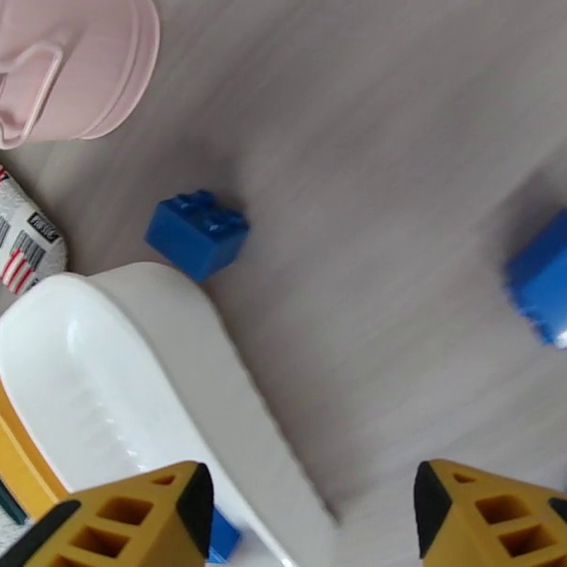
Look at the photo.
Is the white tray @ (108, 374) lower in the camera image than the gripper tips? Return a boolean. false
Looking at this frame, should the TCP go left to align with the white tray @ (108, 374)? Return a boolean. true
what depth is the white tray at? 0.228 meters
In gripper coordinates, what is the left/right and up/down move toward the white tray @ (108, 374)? left 0.142 meters, down 0.070 meters
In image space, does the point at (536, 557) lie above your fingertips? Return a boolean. false
